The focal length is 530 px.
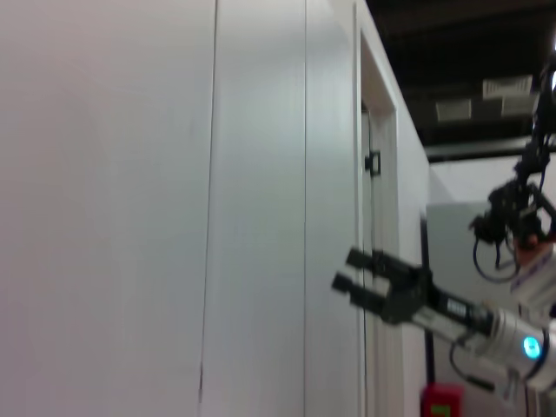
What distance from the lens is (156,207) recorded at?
549mm

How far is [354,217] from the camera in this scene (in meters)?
1.198

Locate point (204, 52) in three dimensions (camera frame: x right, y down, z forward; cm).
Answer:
(-8.2, -19.3, 64.6)

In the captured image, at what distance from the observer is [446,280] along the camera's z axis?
2060 millimetres

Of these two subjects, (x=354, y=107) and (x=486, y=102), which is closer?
(x=354, y=107)

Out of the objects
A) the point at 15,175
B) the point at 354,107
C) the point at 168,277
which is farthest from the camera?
the point at 354,107

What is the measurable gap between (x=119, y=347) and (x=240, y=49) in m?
0.432

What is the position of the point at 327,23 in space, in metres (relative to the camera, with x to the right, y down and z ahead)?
(0.112, -0.383, 1.085)

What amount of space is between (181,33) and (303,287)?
0.474 m

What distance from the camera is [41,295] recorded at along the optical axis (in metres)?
0.419

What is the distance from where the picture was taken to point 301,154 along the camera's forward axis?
0.915m

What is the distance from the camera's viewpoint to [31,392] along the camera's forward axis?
0.408 meters

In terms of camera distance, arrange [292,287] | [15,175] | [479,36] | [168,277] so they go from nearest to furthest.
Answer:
[15,175]
[168,277]
[292,287]
[479,36]

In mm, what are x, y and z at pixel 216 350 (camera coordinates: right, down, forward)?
(-67, 170, 644)

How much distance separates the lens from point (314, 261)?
955 mm

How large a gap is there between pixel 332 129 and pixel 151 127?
590mm

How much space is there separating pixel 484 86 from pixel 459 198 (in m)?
1.001

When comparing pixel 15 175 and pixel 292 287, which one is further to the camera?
pixel 292 287

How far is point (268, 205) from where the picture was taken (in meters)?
0.786

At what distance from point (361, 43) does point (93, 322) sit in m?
1.096

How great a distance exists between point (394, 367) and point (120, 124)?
120.4 centimetres

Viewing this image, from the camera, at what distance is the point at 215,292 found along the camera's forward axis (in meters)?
0.647
